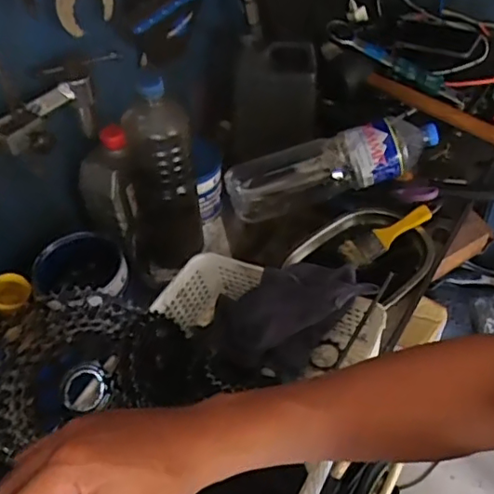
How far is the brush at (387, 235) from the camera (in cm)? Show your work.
Opposite edges: (341, 256), (433, 213)
True span across the view ≈ 13.9 cm
Span in the image = √((433 - 341)² + (256 - 213)²) = 102 px
Focal length ≈ 560 px
Depth = focal length × true span / span in the image = 560 × 13.9 / 102 = 76.3 cm
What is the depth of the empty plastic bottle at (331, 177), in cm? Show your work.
Opposite edges: (229, 199), (438, 133)
True span across the view ≈ 31.9 cm
Span in the image = √((438 - 229)² + (199 - 133)²) = 219 px
Depth = focal length × true span / span in the image = 560 × 31.9 / 219 = 81.6 cm
